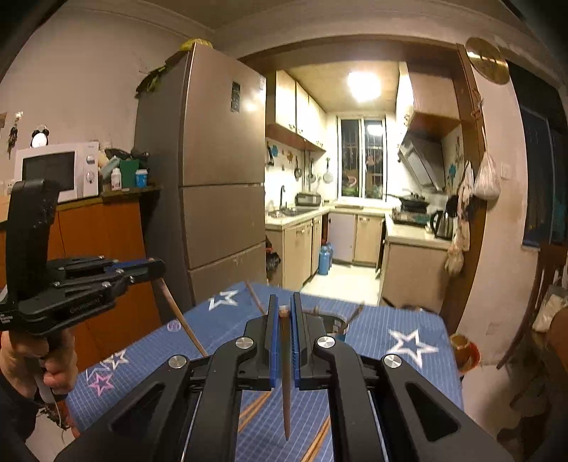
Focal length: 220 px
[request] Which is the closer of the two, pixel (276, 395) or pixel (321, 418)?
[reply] pixel (321, 418)
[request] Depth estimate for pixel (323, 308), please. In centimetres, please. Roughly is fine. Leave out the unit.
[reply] 67
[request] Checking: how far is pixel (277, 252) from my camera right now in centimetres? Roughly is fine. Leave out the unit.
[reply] 178
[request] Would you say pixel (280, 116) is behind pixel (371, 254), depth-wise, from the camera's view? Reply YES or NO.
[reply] NO.
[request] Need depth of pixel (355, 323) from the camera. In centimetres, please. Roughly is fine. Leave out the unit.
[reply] 57
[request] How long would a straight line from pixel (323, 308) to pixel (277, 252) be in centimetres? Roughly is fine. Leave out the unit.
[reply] 114
